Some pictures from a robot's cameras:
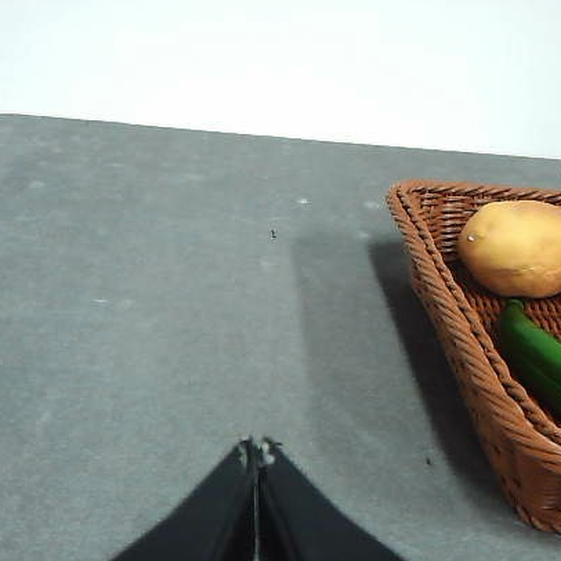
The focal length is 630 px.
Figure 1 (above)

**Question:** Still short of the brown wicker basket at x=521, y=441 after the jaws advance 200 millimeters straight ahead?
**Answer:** no

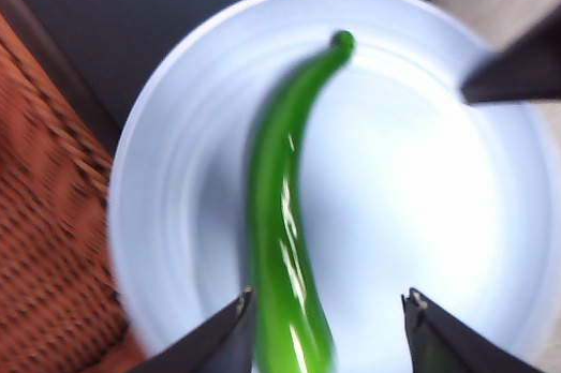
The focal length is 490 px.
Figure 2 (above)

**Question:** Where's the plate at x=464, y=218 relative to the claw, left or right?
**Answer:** right

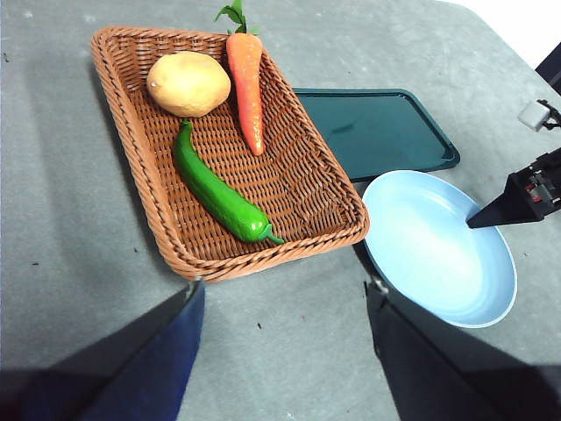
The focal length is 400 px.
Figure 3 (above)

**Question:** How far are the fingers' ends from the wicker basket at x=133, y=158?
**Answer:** about 235 millimeters

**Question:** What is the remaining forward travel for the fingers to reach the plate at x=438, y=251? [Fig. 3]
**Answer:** about 318 millimeters

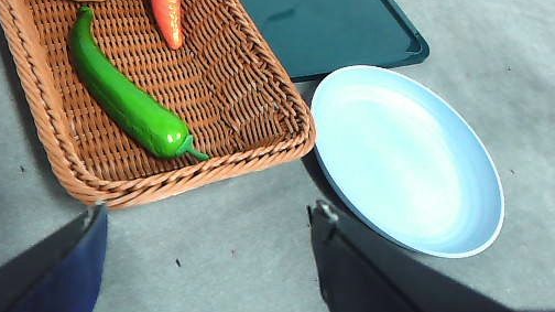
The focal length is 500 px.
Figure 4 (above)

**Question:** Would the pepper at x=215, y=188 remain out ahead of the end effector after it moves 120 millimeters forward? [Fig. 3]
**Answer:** yes

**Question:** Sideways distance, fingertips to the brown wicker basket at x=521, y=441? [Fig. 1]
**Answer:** 95 millimeters to the right

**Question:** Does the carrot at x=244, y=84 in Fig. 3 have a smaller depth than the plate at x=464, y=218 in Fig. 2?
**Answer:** no

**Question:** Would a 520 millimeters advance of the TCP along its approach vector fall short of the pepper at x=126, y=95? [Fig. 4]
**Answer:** no

